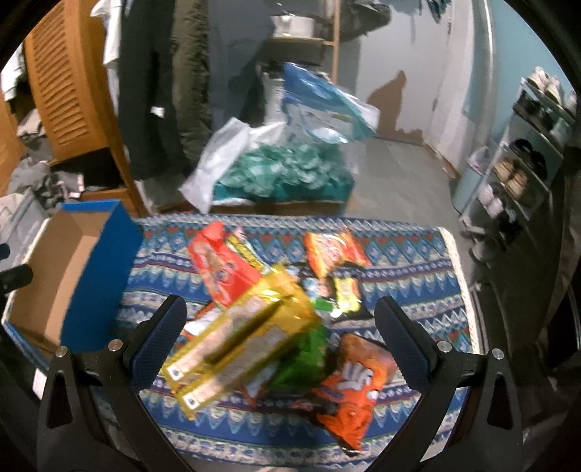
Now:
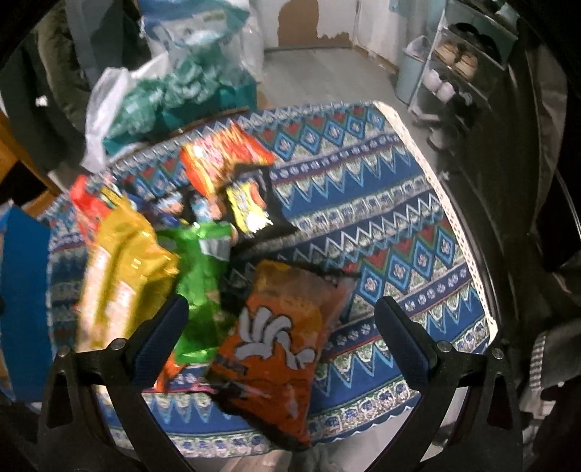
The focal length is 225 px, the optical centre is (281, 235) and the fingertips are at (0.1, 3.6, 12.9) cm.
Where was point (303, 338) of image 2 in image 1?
[376, 384]
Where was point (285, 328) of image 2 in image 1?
[370, 375]
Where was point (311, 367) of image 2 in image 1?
[375, 402]
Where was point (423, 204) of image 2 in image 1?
[455, 315]
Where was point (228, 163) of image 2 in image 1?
[341, 259]
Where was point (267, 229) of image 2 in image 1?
[356, 312]
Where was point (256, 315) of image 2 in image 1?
[354, 365]
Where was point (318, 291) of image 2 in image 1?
[386, 358]
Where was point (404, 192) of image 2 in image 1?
[445, 304]
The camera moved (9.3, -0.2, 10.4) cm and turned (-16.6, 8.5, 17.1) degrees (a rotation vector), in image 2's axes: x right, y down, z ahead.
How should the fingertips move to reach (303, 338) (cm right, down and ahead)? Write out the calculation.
Same point in image 1: (376, 384)
Lens distortion: too large to triangulate
Estimated depth ≈ 14.0 cm
Right of the camera ≈ 1.5 cm
Down from the camera ≈ 7.0 cm
Offset = (right, down, depth) - fingertips = (1.5, 7.0, 14.0) - (0.1, 3.6, 12.9) = (1.4, 3.4, 1.1) cm
Would the fingertips close on that exact spot? no
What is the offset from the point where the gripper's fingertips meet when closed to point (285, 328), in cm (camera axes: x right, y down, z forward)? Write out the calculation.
Same point in image 1: (370, 375)
Lens distortion: too large to triangulate
Estimated depth ≈ 13.9 cm
Right of the camera ≈ 0.3 cm
Down from the camera ≈ 6.2 cm
Offset = (right, down, depth) - fingertips = (0.3, 6.2, 13.9) - (0.1, 3.6, 12.9) = (0.2, 2.6, 1.0) cm
Would the fingertips close on that exact spot? no
